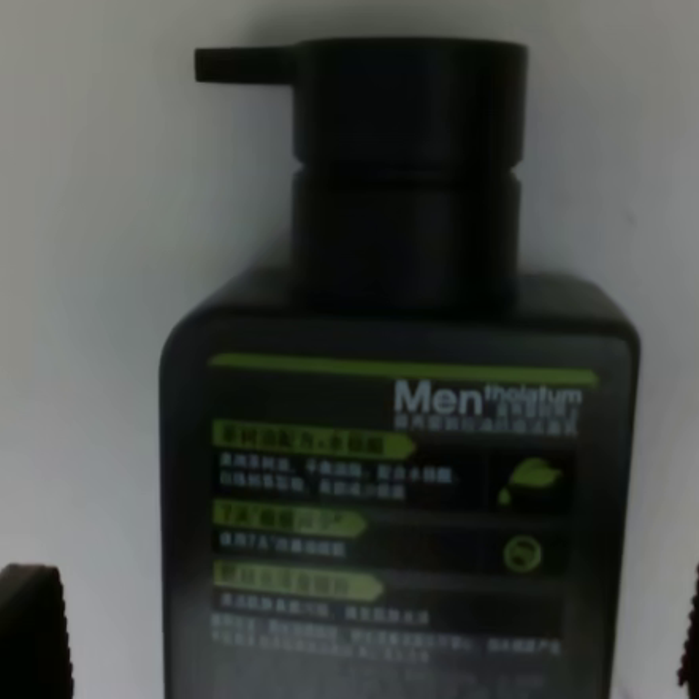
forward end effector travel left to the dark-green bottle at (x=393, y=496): 0.8 cm
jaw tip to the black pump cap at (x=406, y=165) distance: 5.6 cm
